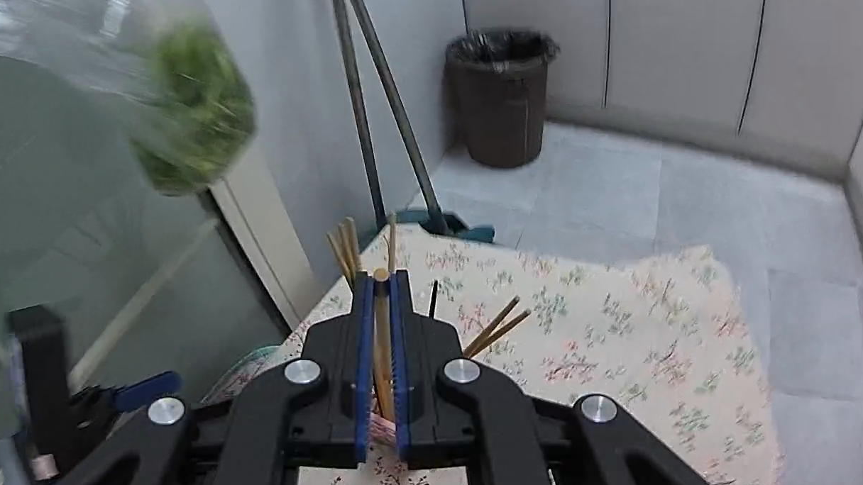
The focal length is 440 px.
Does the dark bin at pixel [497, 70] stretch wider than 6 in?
yes
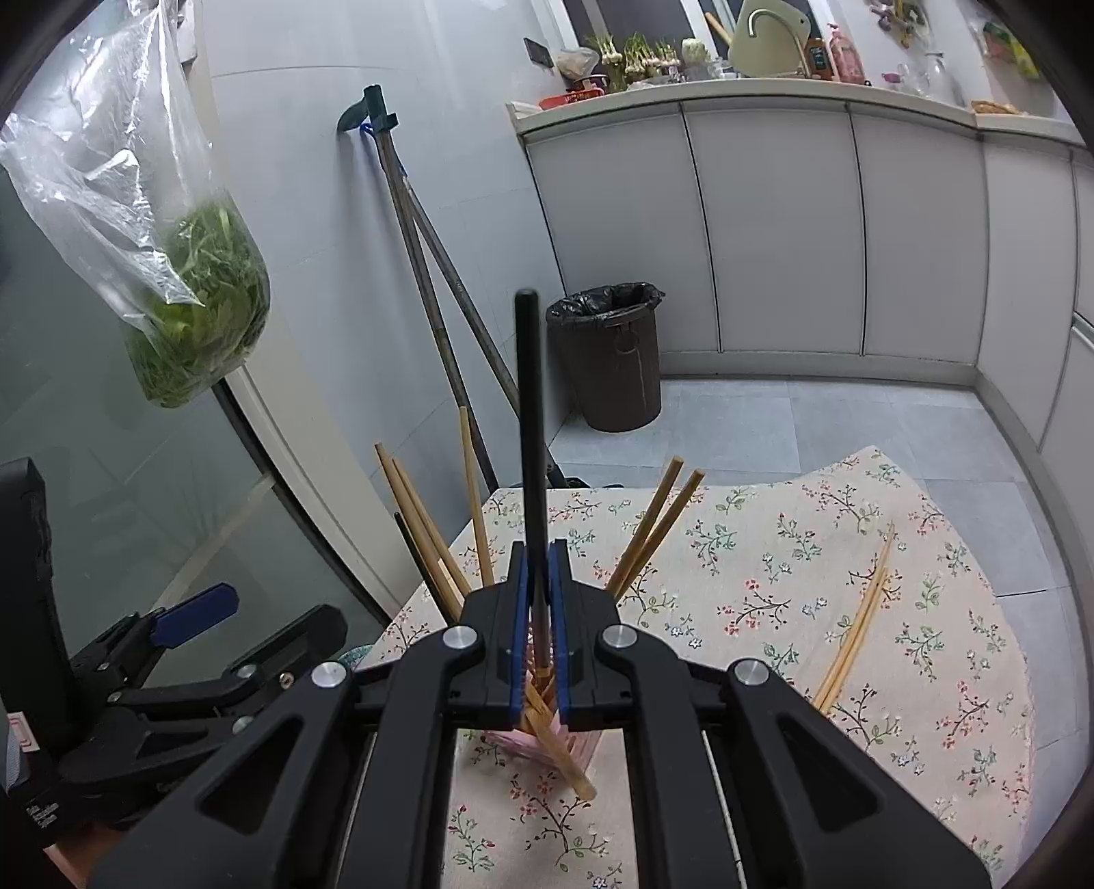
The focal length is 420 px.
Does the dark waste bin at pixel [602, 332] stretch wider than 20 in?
no
